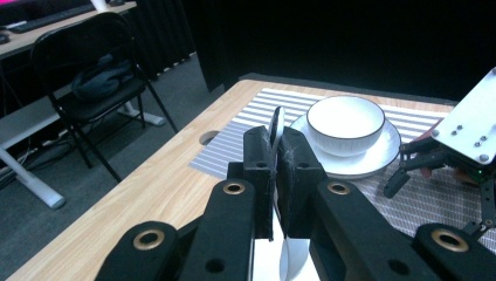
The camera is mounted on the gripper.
In a horizontally flipped print of this photo, which half, left or right, should you tell a friend to check for the white bowl at <345, 117>? Left.
Sweeping your eyes across from the right edge, would the white bowl at <345, 117> be seen after or before the midpoint? Before.
After spinning the image half a turn, is the white plate at <356, 166> on the right-hand side? No.
